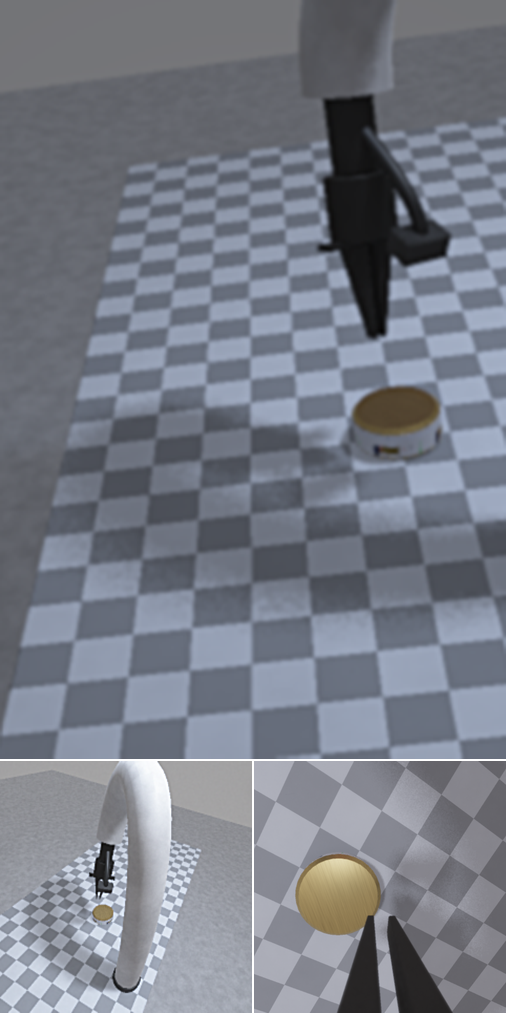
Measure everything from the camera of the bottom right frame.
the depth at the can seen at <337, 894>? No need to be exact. That's 180 millimetres.
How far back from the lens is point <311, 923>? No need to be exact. It's 182 millimetres away.
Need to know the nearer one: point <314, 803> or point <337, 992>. Point <314, 803>, I think.
